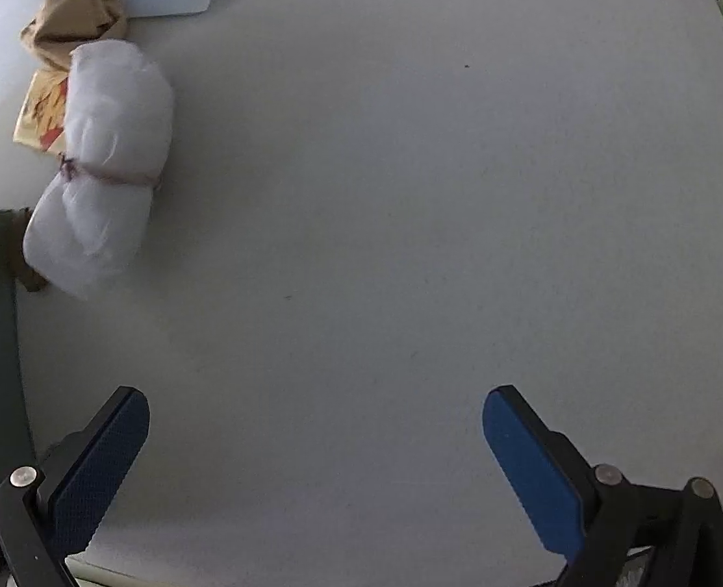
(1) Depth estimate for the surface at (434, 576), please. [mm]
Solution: The surface at (434, 576) lies at roughly 209mm from the camera.
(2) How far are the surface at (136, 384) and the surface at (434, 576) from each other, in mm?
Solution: The distance separating the surface at (136, 384) and the surface at (434, 576) is roughly 222mm.
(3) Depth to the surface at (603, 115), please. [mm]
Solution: The surface at (603, 115) has a depth from the camera of 169mm.
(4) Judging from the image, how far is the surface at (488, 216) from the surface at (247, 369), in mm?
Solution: The distance of the surface at (488, 216) from the surface at (247, 369) is about 140mm.
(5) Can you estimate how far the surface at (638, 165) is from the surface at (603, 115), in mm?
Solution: Measured in 3D, the distance from the surface at (603, 115) to the surface at (638, 165) is 33mm.
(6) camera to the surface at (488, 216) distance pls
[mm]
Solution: Along the camera's viewing axis, the surface at (488, 216) is 179mm out.
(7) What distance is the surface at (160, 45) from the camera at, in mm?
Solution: The camera sees the surface at (160, 45) at a depth of 172mm.
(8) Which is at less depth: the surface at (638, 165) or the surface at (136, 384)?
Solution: In the depth comparison of the surface at (638, 165) and the surface at (136, 384), the closer one is the surface at (638, 165).
